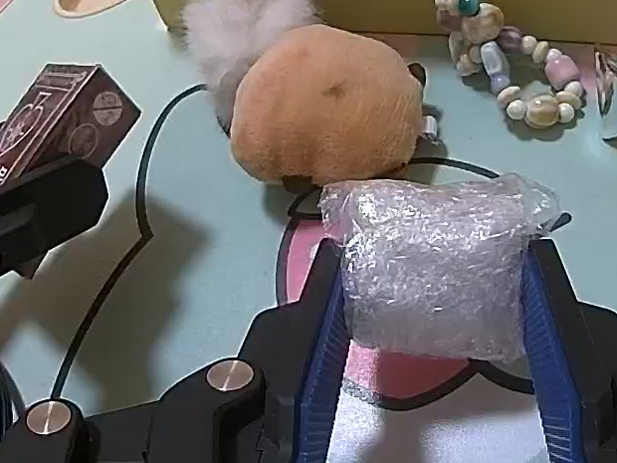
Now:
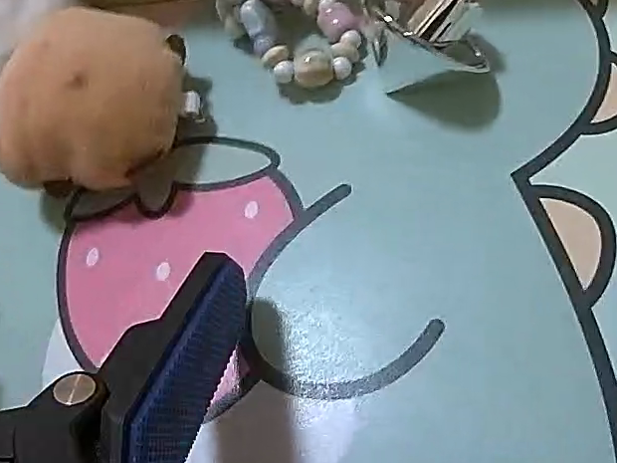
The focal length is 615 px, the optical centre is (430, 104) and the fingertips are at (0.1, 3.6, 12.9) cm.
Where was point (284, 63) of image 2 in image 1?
[517, 102]
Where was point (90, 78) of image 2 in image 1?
[346, 89]
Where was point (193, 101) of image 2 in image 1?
[431, 124]
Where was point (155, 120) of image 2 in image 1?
[402, 136]
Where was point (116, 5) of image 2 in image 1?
[342, 32]
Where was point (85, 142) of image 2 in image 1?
[337, 146]
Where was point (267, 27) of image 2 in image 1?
[504, 68]
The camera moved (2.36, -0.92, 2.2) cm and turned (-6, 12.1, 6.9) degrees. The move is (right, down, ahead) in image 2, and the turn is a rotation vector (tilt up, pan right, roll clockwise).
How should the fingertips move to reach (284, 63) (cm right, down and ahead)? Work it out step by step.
Match in image 1: (517, 102)
Lens distortion: small
Without the rotation = (517, 102) rotated by (6, -12.1, -6.9) degrees = (382, 35)
Disparity in x = 382 - 284 = 98 px
Pixels from centre = 382 - 430 = -48 px
Depth = (focal length * move right - pixels from centre * move ahead) / disparity = (615 * 2.36 - (-48) * 2.2) / 98 = (1451.4 - (-105.6)) / 98 = 1557 / 98 = 15.9 cm
Right of the camera = (x - centre x) * depth / focal length = (284 - 430) * 15.9 / 615 = -3.8 cm
Down from the camera = (y - centre y) * depth / focal length = (63 - 104) * 15.9 / 615 = -1.1 cm
Offset = (right, down, depth) - fingertips = (-3.8, -1.1, 15.9) - (0.1, 3.6, 12.9) = (-3.9, -4.7, 3.0) cm
Would the fingertips close on that exact spot? no
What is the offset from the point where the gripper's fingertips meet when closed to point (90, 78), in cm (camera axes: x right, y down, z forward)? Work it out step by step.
Match in image 1: (346, 89)
Lens distortion: too large to triangulate
Depth: about 12.6 cm
Right of the camera: about -7.9 cm
Down from the camera: about -0.6 cm
Offset = (right, down, depth) - fingertips = (-7.9, -0.6, 12.6) - (0.1, 3.6, 12.9) = (-8.0, -4.2, -0.3) cm
Would the fingertips close on that exact spot? no
